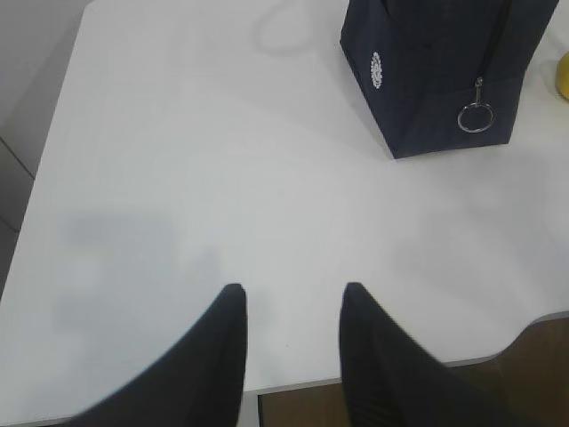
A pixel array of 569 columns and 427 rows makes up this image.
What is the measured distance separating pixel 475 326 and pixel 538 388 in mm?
57

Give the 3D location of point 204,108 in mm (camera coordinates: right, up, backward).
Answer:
(-89, 101, -489)

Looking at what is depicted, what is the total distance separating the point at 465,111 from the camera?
38.6 centimetres

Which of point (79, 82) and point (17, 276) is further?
point (79, 82)

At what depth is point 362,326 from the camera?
93mm

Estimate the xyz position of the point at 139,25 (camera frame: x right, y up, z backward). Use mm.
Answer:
(-194, 232, -588)

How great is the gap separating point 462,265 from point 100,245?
0.313m

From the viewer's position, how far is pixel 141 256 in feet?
1.251

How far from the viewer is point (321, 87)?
1.651ft

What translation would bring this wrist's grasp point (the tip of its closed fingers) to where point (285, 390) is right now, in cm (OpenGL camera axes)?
(-0.2, -10.3, -19.7)

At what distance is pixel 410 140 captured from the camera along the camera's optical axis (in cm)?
41.4

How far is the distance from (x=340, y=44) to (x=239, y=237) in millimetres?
297

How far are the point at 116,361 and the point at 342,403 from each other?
0.555 feet

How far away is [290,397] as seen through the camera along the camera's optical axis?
31.6 centimetres

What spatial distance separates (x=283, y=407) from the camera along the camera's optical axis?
31.2cm

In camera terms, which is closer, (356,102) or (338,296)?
(338,296)

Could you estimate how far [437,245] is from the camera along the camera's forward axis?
37.8cm

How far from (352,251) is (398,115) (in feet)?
0.441

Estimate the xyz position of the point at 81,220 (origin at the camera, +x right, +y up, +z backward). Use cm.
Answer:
(-18.8, -2.0, -40.7)

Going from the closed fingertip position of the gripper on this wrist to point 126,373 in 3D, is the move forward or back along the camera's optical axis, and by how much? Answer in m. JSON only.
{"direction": "forward", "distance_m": 0.205}

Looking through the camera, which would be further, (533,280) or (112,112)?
(112,112)

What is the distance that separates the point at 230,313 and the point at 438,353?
0.899 ft

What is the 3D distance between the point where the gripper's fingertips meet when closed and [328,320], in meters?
0.233

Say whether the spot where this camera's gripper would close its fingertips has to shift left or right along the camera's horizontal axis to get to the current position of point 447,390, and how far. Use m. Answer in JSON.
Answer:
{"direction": "right", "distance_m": 0.024}

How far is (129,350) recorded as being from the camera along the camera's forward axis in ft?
1.097
